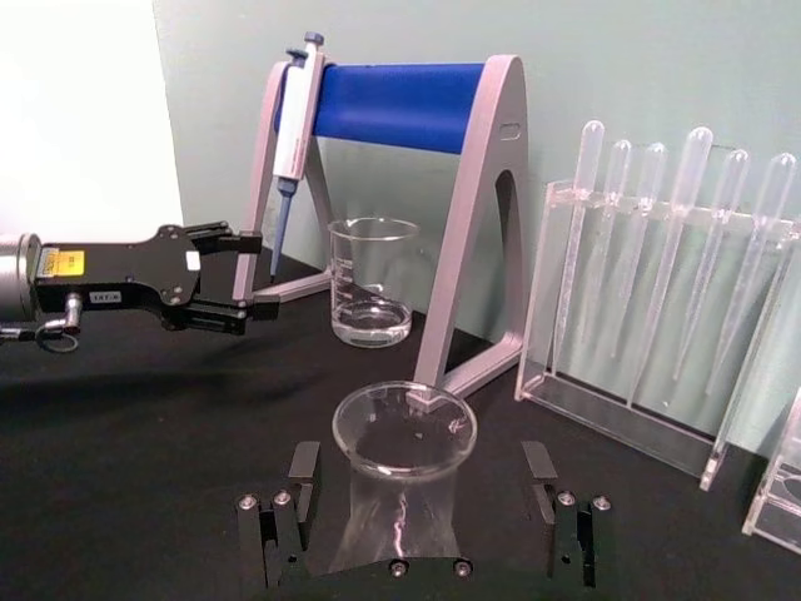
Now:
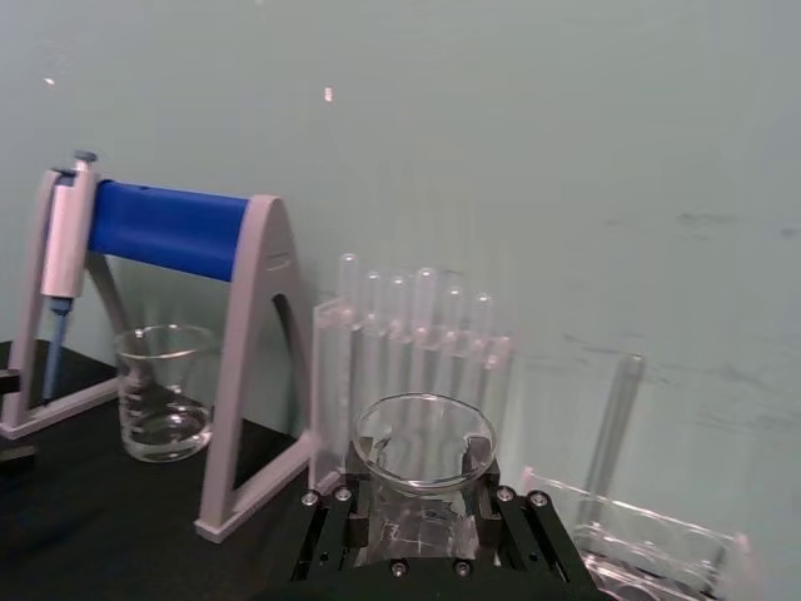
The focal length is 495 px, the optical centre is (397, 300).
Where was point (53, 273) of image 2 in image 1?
[283, 155]
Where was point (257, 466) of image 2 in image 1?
[460, 359]
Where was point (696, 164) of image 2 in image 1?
out of view
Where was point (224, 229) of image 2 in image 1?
[453, 99]
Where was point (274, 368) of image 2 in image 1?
[477, 267]
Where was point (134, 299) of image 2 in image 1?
[339, 200]
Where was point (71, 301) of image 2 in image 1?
[297, 183]
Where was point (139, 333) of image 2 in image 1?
[349, 223]
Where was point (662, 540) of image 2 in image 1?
out of view
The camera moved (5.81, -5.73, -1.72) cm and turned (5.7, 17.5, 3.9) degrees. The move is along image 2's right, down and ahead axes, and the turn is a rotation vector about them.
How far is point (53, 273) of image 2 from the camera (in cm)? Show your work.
Same point in image 1: (283, 155)
Lens distortion: small
Without the rotation = (283, 155) rotated by (-5.7, -17.5, -3.9) degrees = (102, 206)
Parallax in y = 206 - 273 = -67 px
Pixels from centre = 206 - 300 = -94 px
Depth = (focal length × move down - pixels from centre × move ahead) / parallax = (495 × (-5.73) - (-94) × (-1.72)) / (-67) = (-2836.35 - 161.68) / (-67) = -2998.03 / (-67) = 44.7 cm
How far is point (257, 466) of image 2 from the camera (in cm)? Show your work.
Same point in image 1: (460, 359)
Lens distortion: small
Without the rotation = (460, 359) rotated by (-5.7, -17.5, -3.9) degrees = (313, 411)
Parallax in x = 313 - 257 = 56 px
Pixels from centre = 313 - 397 = -84 px
Depth = (focal length × move right - pixels from centre × move ahead) / parallax = (495 × 5.81 - (-84) × (-1.72)) / 56 = (2875.95 - 144.48) / 56 = 2731.47 / 56 = 48.8 cm
